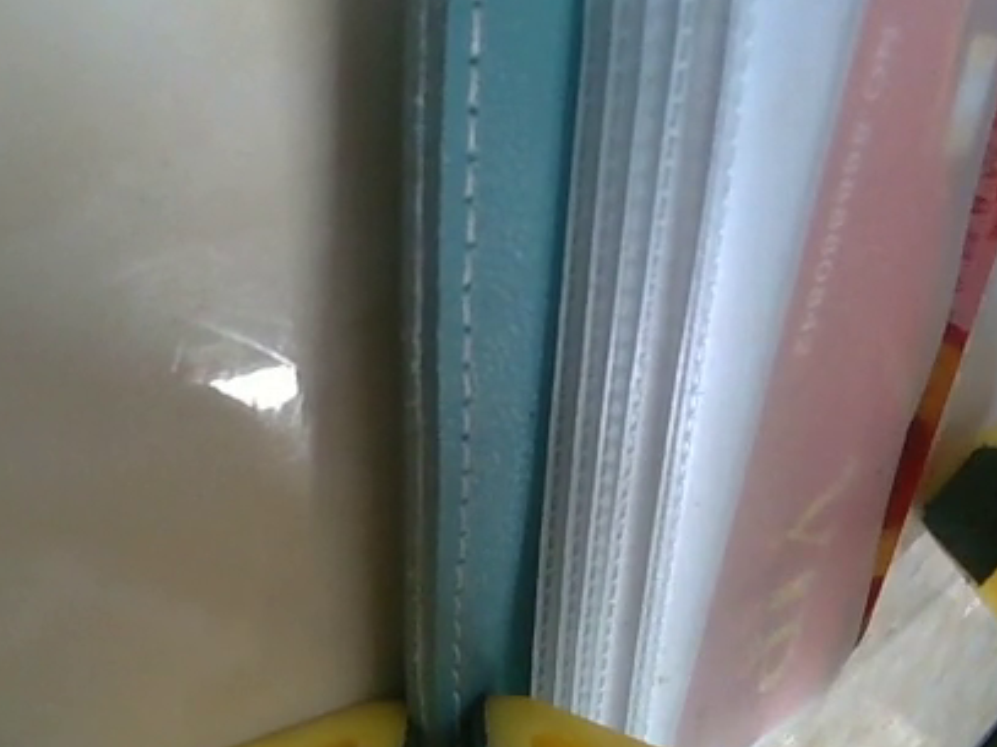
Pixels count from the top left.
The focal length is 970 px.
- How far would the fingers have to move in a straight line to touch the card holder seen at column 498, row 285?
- 5.0 cm away.
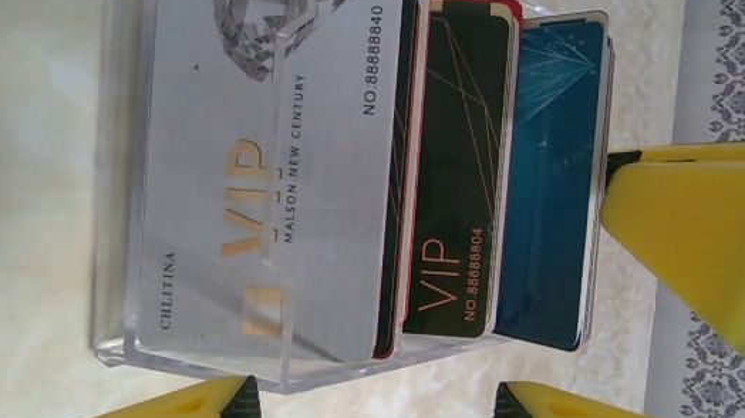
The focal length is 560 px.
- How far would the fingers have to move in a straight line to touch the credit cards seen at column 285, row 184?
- 5.7 cm away.
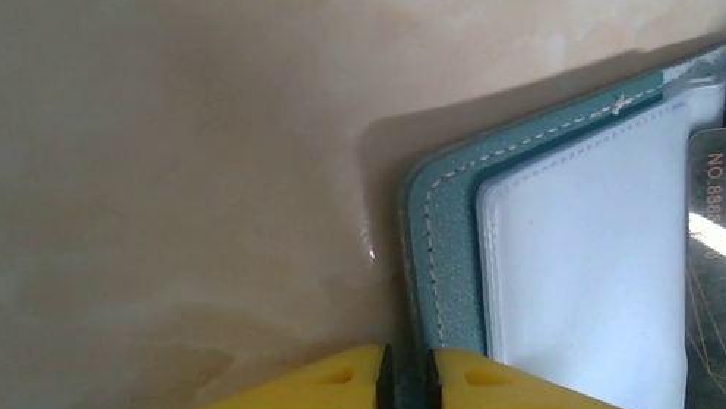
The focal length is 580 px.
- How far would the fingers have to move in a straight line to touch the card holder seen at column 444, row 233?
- 2.5 cm away.
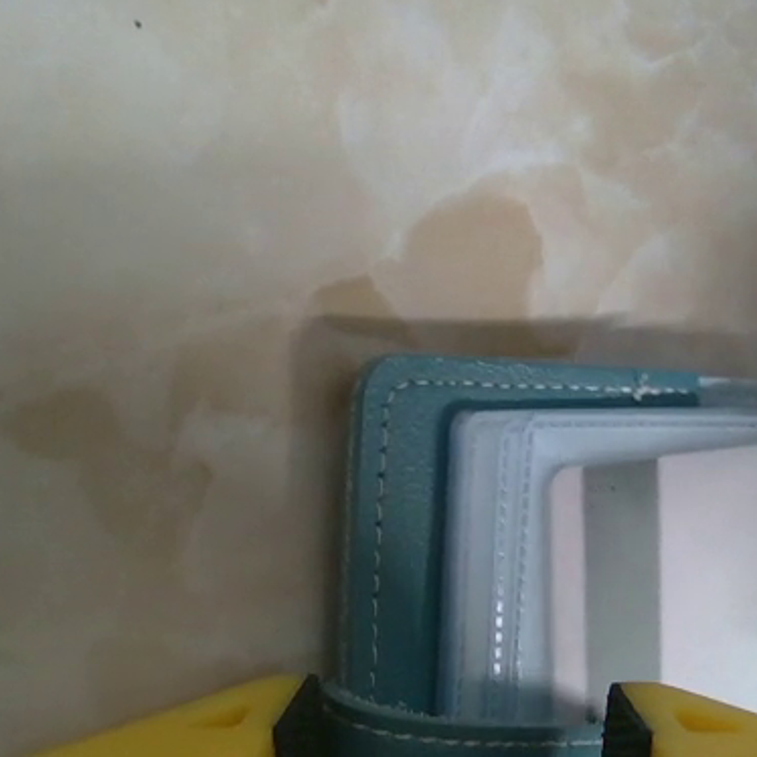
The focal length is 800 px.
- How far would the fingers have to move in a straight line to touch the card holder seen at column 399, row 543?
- 2.2 cm away.
